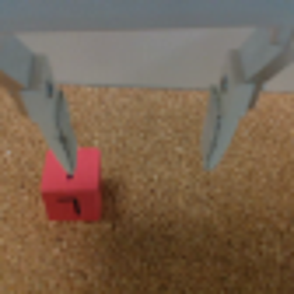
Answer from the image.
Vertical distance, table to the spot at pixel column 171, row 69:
17 mm
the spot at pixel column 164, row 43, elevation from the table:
42 mm
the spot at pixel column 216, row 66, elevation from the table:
24 mm
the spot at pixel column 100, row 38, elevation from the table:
43 mm
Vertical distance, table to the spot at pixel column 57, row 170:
35 mm
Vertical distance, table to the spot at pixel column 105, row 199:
0 mm
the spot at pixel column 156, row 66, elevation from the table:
19 mm
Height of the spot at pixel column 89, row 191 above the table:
32 mm
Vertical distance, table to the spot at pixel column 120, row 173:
0 mm
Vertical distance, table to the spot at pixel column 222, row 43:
44 mm
